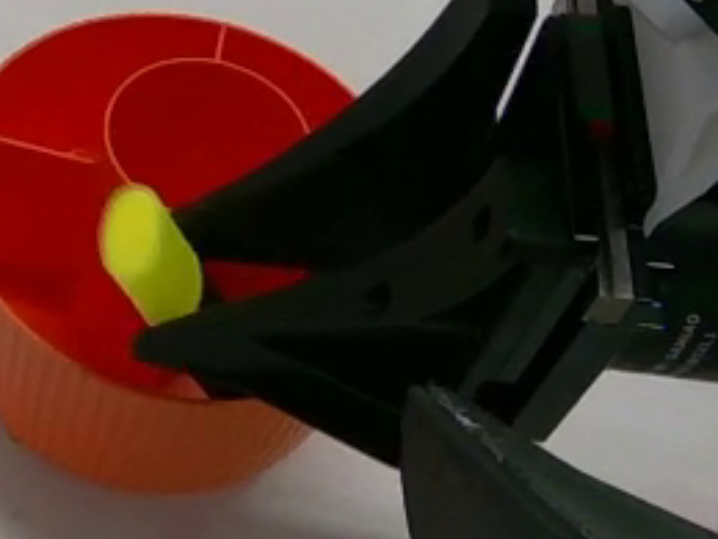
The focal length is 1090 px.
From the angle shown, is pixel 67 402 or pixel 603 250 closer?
pixel 603 250

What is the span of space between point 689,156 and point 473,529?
0.10 meters

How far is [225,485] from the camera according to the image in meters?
0.36

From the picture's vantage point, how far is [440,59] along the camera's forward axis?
245mm

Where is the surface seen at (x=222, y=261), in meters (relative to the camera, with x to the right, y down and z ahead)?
(-0.038, -0.002, 0.297)

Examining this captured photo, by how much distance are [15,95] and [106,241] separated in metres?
0.09

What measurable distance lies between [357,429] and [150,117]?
0.12 meters

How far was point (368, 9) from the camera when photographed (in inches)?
21.58

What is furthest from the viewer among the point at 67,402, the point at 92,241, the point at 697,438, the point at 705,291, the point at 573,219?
the point at 697,438

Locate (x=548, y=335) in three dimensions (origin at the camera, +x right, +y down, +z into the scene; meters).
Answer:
(0.036, 0.013, 0.222)

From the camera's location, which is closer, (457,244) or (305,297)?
(457,244)

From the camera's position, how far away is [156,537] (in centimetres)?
36.6

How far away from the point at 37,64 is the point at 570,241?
0.19 m

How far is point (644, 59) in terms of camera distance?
0.714 feet

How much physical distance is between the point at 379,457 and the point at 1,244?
0.15 m

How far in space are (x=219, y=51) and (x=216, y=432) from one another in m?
0.14

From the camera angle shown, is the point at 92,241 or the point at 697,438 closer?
the point at 92,241

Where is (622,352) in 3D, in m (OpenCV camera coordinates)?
(0.054, 0.018, 0.243)

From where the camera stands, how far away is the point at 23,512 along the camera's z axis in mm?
354

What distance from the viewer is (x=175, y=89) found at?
33.2 cm

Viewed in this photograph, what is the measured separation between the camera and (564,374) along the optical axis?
23.1 centimetres

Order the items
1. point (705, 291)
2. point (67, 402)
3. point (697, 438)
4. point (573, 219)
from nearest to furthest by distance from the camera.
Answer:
point (573, 219) → point (705, 291) → point (67, 402) → point (697, 438)

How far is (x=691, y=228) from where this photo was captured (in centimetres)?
23.1
